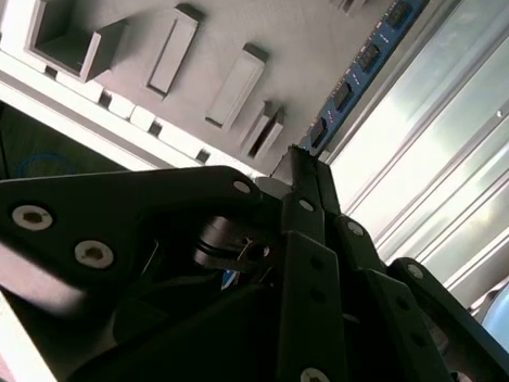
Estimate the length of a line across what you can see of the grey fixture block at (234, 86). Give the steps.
Real size ≈ 1.8 cm
Edges: (224, 80), (249, 94)
Apparent size = √((249 - 224)² + (94 - 80)²) = 29 px
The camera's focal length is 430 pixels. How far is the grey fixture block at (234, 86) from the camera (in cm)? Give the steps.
Depth = focal length · real size / apparent size = 430 · 1.8 / 29 = 26.7 cm
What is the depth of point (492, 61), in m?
0.28
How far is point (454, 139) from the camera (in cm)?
30.7
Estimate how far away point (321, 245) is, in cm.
10.3
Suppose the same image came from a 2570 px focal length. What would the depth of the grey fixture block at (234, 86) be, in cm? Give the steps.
Depth = focal length · real size / apparent size = 2570 · 1.8 / 29 = 159.5 cm
